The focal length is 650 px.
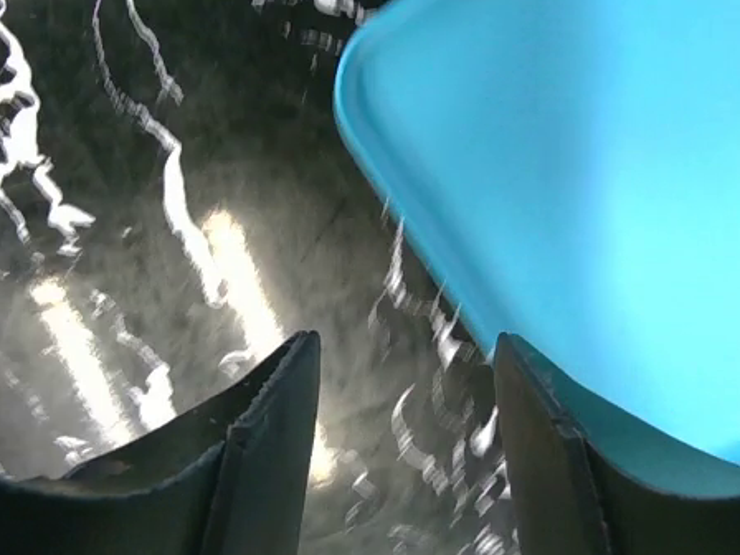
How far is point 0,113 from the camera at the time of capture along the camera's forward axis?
19.9cm

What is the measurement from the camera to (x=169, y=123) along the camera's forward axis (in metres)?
0.19

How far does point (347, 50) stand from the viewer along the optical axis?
171 millimetres

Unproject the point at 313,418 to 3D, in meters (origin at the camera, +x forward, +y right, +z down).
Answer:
(0.146, -0.012, 0.031)

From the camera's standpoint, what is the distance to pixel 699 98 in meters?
0.17

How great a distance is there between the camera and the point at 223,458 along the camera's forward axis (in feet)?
0.26

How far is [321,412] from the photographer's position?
0.718ft

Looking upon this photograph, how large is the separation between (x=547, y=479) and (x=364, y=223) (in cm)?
11.6

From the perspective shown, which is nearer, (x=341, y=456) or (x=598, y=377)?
(x=598, y=377)

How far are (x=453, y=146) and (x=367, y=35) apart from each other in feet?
0.13

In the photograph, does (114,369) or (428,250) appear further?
(114,369)

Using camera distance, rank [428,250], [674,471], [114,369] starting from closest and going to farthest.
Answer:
1. [674,471]
2. [428,250]
3. [114,369]

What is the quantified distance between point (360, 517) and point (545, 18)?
174 mm

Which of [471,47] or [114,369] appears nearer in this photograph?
[471,47]

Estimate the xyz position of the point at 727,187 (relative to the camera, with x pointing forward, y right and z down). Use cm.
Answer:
(17.7, 10.2, -2.6)

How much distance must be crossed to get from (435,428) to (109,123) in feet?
0.46

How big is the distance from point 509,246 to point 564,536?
11.7 cm

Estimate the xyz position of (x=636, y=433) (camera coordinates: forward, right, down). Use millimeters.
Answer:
(84, 35, 21)

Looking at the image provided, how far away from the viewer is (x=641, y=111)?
6.83 inches

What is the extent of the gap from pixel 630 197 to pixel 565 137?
26mm

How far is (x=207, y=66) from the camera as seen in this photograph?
187mm

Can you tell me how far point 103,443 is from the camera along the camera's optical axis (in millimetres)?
234

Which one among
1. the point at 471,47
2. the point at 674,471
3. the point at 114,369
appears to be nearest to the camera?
the point at 674,471
